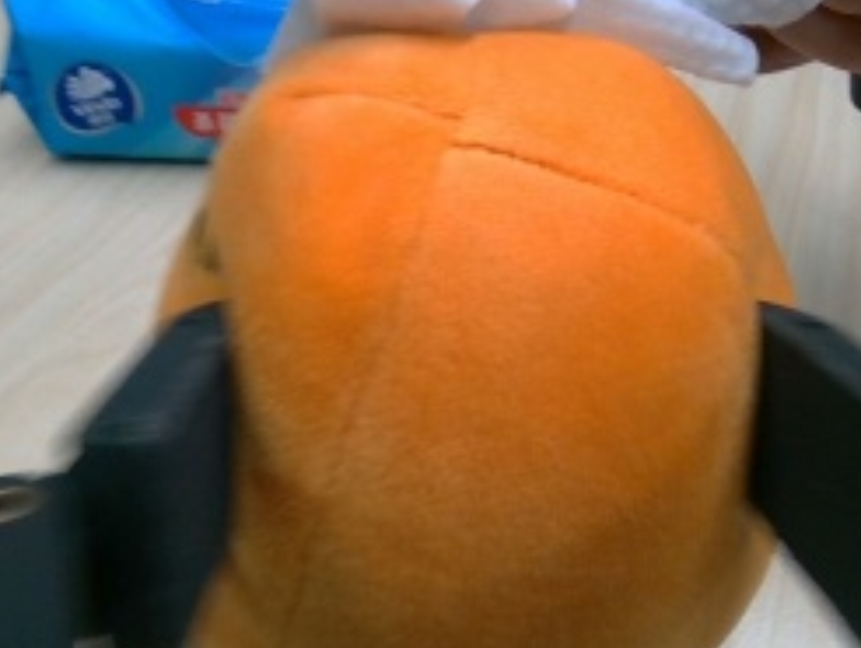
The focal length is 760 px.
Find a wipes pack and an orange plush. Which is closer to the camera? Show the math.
Wipes pack: pixel (148, 5), depth ≈ 28.3 cm
Orange plush: pixel (481, 250), depth ≈ 7.7 cm
Compare the depths: 7.7 < 28.3
Closer to the camera: orange plush
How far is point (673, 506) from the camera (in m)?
0.079
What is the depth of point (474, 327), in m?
0.076
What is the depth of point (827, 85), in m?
0.358
